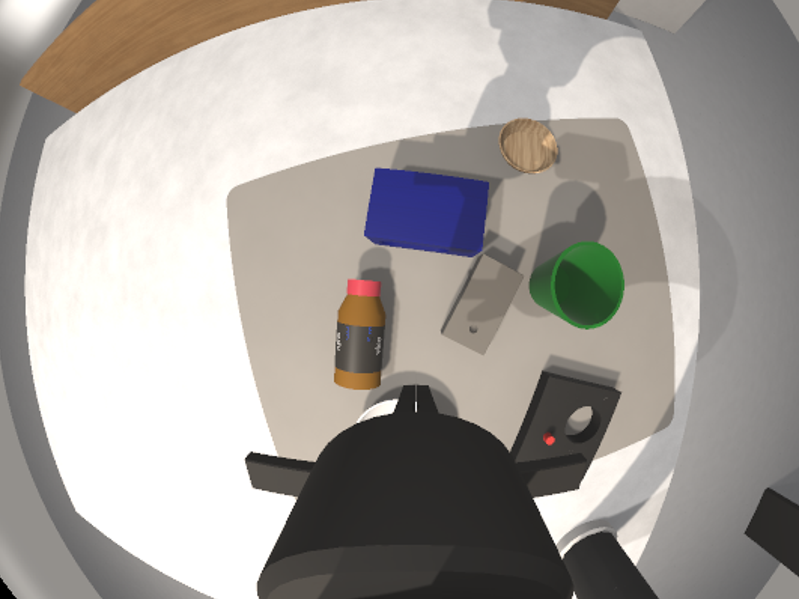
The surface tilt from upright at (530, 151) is 90 deg.
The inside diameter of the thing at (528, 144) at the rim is 5.8 centimeters.
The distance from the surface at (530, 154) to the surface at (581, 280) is 13.7 centimeters.
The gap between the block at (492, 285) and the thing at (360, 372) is 5.0 centimeters.
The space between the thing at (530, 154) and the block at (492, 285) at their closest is 9.1 centimeters.
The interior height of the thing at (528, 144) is 1.6 centimeters.
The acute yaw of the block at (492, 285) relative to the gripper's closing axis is 63 deg.
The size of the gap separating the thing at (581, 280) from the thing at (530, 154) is 8.2 centimeters.
